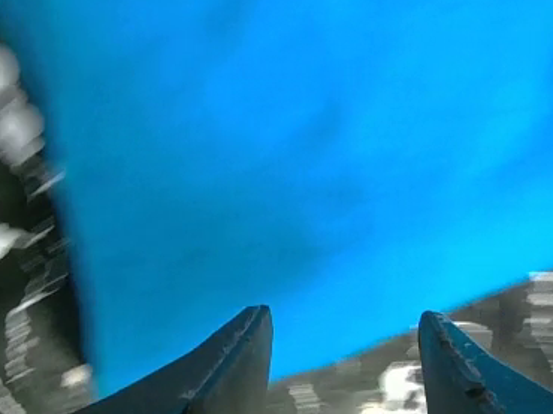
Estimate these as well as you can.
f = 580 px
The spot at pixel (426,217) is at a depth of 21.9 centimetres.
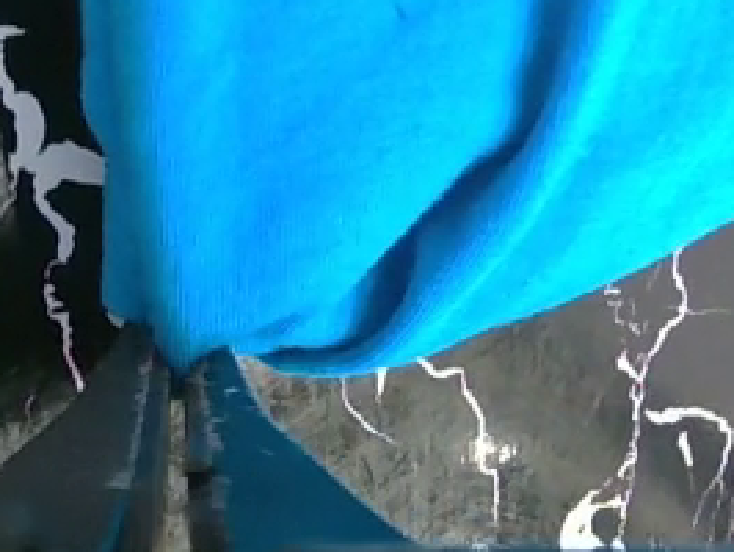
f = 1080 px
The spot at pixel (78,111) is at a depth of 13.4 centimetres.
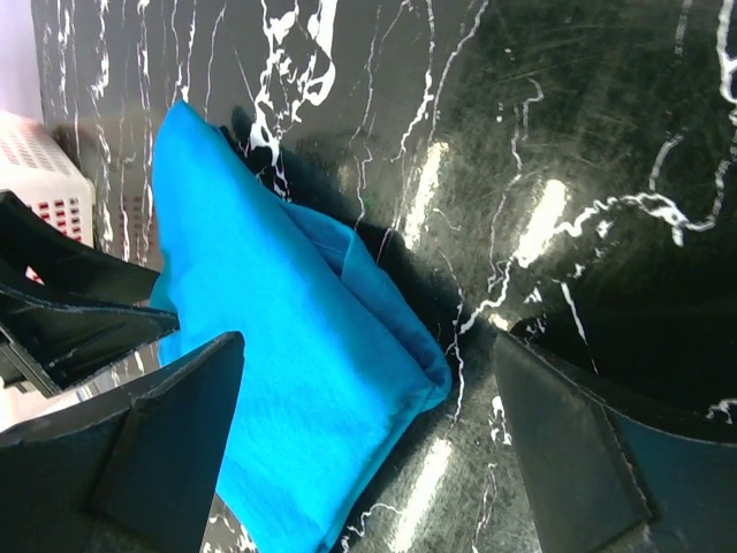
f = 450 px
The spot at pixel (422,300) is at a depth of 17.4 centimetres.
